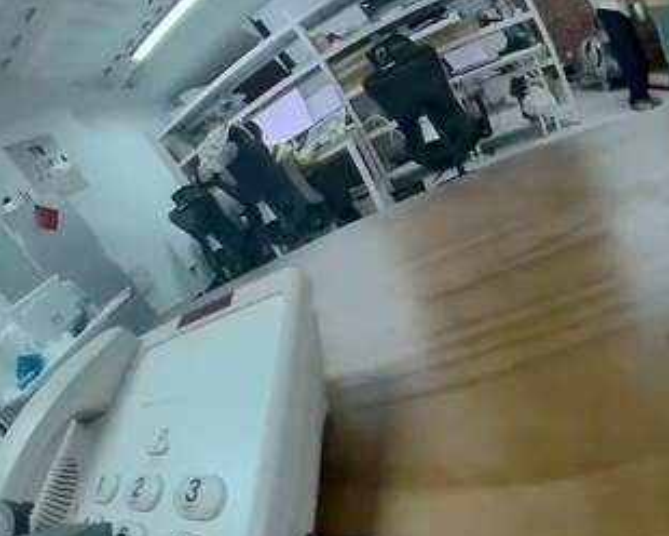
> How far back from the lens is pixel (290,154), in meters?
~2.226m.
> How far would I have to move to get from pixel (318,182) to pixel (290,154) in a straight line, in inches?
~10.2in.
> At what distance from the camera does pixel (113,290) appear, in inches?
~64.9in.
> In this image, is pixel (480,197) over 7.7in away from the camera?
Yes.
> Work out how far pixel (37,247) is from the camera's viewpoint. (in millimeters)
~1285mm.
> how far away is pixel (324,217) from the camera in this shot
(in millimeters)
~2532mm.
